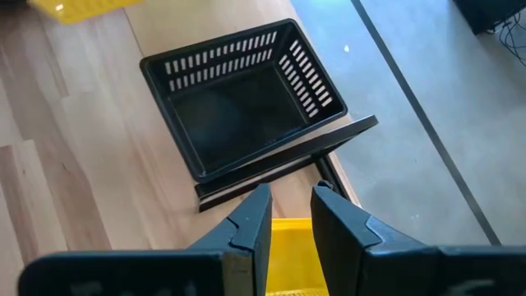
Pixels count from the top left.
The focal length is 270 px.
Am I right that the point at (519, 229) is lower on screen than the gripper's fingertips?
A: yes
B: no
A
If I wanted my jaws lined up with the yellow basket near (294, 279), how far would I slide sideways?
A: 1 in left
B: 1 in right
B
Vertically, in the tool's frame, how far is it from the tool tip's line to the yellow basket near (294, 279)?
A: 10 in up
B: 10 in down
B
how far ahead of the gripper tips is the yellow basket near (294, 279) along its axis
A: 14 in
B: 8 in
B
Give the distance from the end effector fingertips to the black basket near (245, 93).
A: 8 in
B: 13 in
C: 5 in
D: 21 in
A
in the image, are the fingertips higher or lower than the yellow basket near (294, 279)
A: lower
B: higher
B
